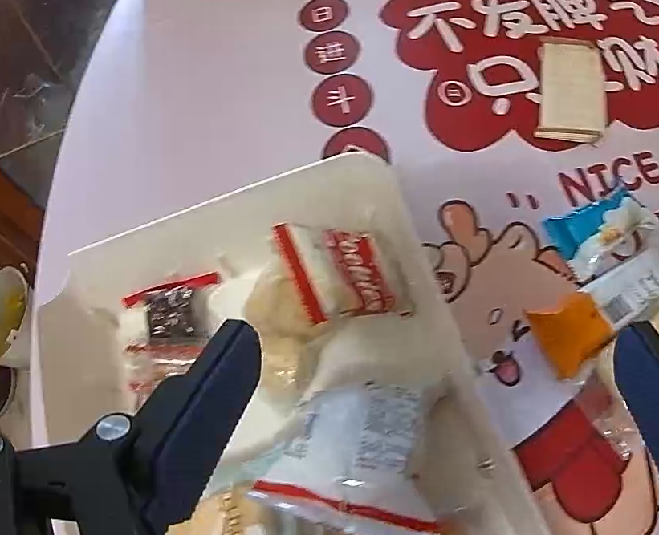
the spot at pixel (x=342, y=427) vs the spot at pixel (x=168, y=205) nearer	spot at pixel (x=342, y=427)
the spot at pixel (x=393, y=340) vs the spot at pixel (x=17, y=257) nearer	spot at pixel (x=393, y=340)
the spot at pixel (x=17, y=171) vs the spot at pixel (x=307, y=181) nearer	spot at pixel (x=307, y=181)
